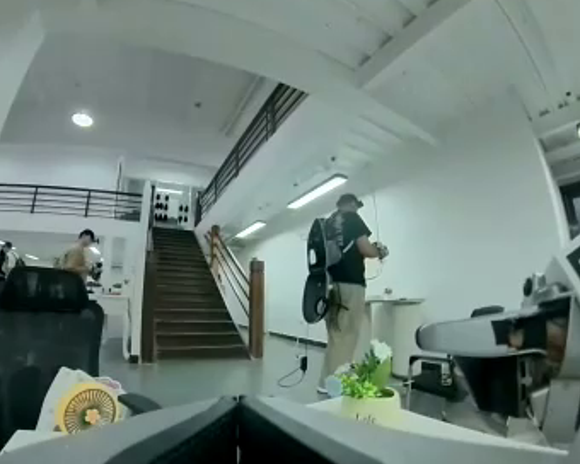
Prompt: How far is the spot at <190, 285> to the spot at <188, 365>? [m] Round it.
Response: 1.9

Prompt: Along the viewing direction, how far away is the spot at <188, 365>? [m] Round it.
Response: 2.4

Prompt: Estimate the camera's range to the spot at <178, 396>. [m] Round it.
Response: 1.6

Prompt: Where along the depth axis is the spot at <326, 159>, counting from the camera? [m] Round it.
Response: 3.5

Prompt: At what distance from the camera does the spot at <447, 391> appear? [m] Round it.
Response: 1.5

